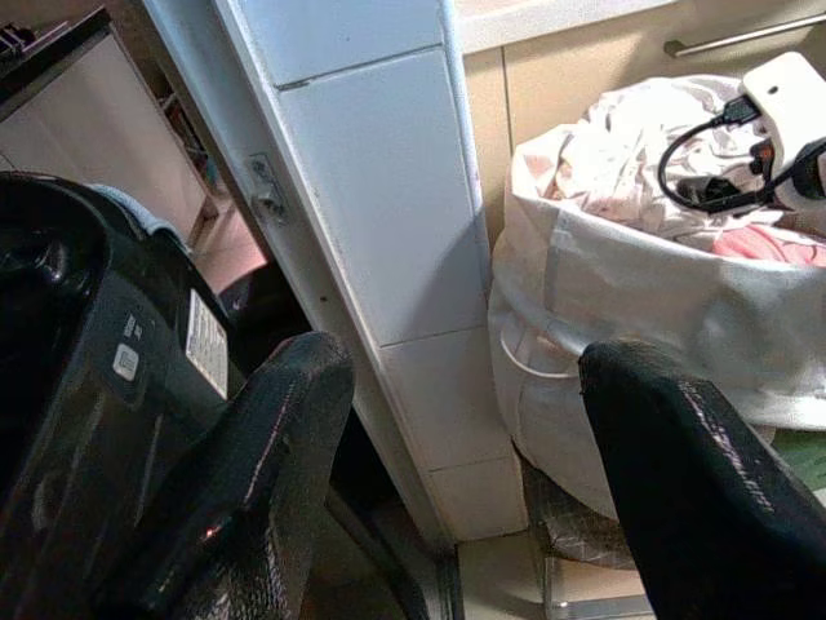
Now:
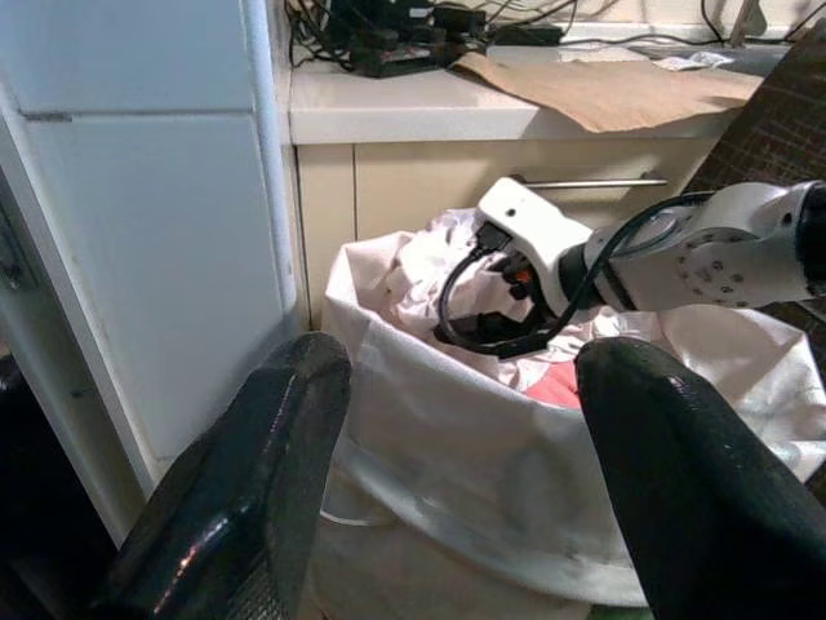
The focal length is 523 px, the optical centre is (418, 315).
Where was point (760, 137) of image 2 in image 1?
out of view
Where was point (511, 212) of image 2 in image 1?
moved
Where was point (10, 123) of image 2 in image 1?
[269, 96]
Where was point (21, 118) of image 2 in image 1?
[275, 90]
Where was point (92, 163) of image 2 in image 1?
[324, 115]
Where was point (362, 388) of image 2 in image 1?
[556, 266]
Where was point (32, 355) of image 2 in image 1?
[294, 272]
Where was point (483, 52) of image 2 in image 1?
out of view
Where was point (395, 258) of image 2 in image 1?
[561, 153]
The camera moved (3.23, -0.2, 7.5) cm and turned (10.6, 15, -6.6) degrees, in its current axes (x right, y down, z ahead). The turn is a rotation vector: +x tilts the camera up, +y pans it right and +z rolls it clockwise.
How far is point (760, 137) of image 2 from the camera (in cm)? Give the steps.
Same point in image 1: out of view, so can't triangulate
Depth by eye ≈ 54.9 cm
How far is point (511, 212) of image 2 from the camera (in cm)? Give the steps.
Same point in image 1: it moved, so can't triangulate
Depth by eye ≈ 36.0 cm
